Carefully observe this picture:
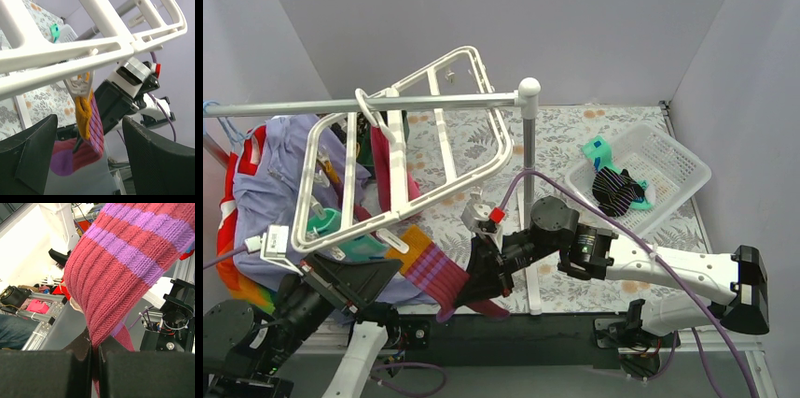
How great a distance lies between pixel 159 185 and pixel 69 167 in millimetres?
206

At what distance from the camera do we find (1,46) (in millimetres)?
574

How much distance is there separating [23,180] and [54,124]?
6.5 centimetres

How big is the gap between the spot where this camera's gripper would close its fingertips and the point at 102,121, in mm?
129

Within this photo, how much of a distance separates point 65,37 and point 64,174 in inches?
33.02

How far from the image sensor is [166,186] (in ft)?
0.220

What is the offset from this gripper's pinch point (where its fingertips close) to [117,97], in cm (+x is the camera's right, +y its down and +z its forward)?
(4.2, -2.0, 11.8)

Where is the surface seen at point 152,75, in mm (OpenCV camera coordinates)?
(85, -34, 251)

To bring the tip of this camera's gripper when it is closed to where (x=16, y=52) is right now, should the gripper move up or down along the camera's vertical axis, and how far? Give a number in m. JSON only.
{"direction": "up", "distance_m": 0.045}

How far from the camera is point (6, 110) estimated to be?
523 millimetres

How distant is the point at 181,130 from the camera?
0.795 m

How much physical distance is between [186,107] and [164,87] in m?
0.138

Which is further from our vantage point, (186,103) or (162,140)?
(186,103)

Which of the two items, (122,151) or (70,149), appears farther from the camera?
(122,151)

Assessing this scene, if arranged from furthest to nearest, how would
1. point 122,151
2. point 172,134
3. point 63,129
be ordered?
point 122,151 → point 172,134 → point 63,129

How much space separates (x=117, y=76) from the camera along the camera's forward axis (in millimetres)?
272

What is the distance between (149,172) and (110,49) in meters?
0.105

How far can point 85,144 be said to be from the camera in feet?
0.783

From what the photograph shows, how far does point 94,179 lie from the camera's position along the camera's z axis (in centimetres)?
78.6

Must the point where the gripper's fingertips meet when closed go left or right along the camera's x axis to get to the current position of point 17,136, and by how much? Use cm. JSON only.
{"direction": "left", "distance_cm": 3.8}

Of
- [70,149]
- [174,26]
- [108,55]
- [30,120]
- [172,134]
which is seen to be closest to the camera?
[108,55]

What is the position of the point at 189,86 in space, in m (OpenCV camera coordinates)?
(0.436, -0.055, 0.775)

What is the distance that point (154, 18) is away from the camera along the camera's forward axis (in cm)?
25.7

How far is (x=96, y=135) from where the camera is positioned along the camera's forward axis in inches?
8.44

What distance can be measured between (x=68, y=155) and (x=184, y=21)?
279 mm

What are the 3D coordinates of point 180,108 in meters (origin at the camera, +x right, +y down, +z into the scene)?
(0.409, 0.055, 0.795)
